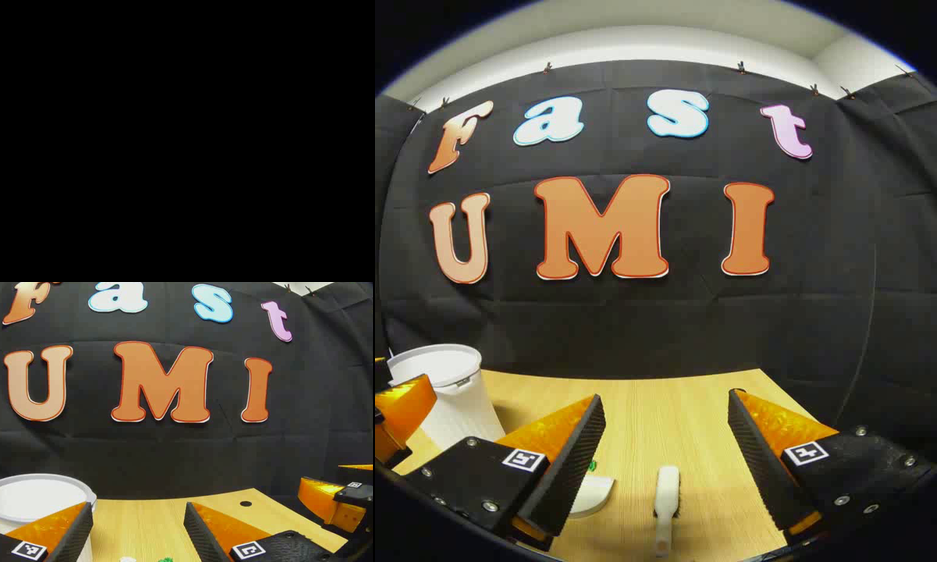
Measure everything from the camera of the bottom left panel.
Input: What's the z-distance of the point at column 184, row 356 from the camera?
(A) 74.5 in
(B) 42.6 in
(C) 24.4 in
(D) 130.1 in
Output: (C) 24.4 in
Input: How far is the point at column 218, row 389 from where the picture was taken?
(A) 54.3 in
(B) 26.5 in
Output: (B) 26.5 in
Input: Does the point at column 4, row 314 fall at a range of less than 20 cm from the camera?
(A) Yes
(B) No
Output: (B) No
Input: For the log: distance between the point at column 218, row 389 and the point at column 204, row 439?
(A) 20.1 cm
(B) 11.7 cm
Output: (A) 20.1 cm
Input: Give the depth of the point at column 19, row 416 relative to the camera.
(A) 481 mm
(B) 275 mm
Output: (A) 481 mm
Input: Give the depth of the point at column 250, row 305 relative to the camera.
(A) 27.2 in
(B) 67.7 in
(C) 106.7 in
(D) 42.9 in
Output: (A) 27.2 in
